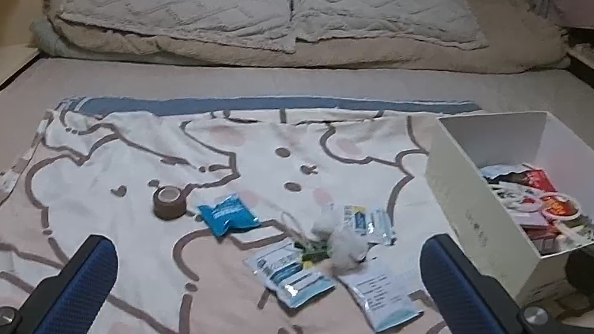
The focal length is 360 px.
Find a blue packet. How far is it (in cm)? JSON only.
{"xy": [228, 213], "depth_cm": 46.7}
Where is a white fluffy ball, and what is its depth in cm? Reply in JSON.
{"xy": [343, 245], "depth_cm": 39.7}
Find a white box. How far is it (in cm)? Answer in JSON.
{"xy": [464, 209], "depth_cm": 43.5}
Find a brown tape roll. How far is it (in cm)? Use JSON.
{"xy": [168, 201], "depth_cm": 47.0}
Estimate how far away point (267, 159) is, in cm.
59.6
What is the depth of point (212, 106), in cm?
72.4
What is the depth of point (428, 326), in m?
0.329
